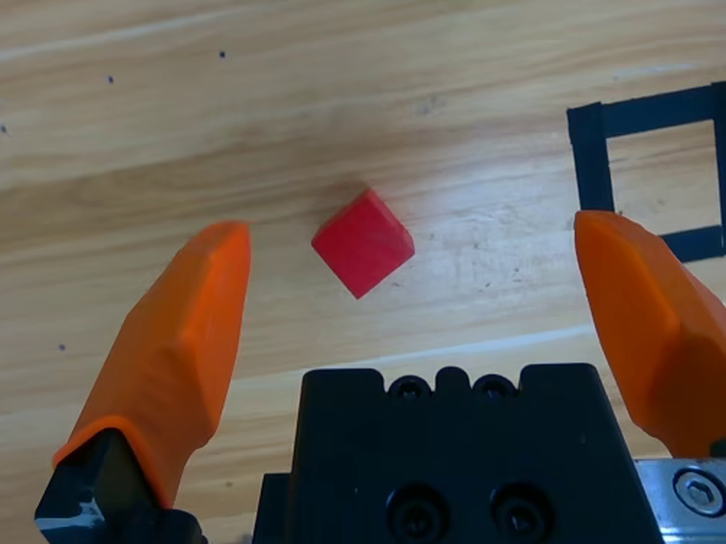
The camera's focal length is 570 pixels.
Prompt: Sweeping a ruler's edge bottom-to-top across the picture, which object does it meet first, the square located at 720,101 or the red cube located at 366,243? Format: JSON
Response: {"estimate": "the red cube"}

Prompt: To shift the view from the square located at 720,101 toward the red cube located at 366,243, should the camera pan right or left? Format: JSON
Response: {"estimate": "left"}

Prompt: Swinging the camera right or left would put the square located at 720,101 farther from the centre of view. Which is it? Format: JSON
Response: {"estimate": "left"}

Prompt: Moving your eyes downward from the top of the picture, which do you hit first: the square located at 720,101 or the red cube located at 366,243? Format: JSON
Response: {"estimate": "the square"}

